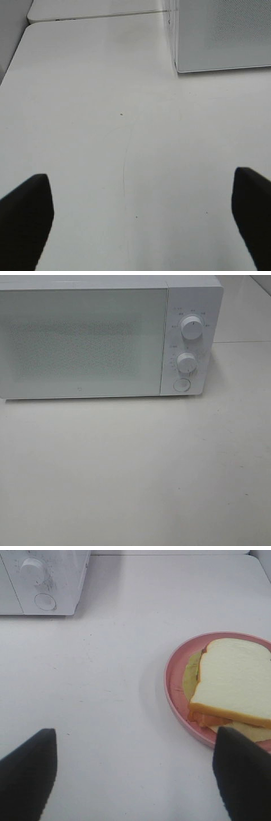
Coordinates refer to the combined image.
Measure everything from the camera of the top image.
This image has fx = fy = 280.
Laterally, the white microwave seen at 247,32 lies away from the gripper tips by 7.0 inches to the right.
The white microwave seen at 247,32 lies ahead of the gripper tips, along the gripper axis, by 15.2 inches.
The vertical component of the white microwave seen at 247,32's offset from the gripper axis, in the wrist image, is 1.9 inches up.
